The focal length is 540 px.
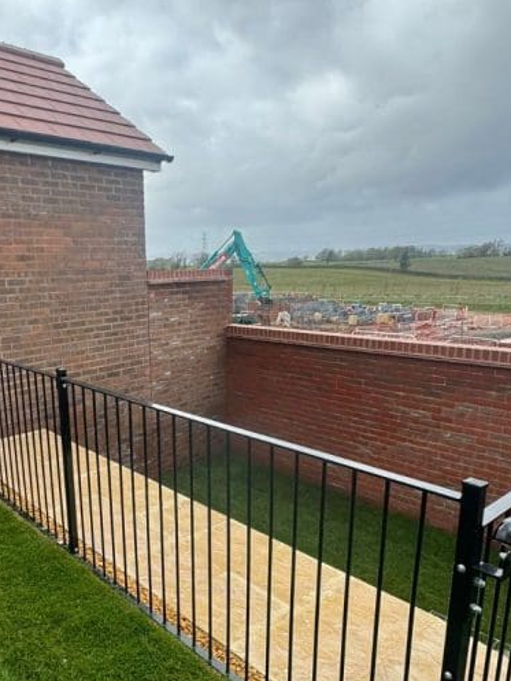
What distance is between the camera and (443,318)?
22.3 m

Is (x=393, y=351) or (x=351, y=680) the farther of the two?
(x=393, y=351)

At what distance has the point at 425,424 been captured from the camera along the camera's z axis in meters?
6.16

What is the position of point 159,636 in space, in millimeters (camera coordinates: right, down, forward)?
(-487, 1507, 2527)

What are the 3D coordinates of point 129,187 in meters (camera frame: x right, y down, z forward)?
(-1.55, -1.75, 6.55)

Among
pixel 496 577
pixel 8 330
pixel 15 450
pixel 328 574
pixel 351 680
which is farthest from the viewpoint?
pixel 8 330

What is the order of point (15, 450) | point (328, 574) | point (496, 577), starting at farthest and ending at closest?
point (15, 450) > point (328, 574) > point (496, 577)

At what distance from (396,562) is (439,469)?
130 centimetres

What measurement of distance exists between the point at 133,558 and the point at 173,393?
163 inches

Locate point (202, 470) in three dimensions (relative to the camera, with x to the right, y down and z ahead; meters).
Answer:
(-0.79, 1.88, 7.42)

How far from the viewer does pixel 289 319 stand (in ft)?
58.8

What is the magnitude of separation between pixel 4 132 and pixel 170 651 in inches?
193

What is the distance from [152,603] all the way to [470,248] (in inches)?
1394

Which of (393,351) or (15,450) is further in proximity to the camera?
(393,351)

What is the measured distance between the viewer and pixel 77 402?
6.30 m

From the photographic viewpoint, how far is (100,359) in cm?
637

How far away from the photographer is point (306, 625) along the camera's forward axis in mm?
2710

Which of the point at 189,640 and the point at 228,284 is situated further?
the point at 228,284

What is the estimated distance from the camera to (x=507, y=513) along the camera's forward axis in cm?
168

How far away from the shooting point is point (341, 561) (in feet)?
16.8

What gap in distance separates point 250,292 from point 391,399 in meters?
18.3

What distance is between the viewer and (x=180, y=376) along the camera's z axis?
740cm

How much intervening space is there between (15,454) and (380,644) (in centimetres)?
343
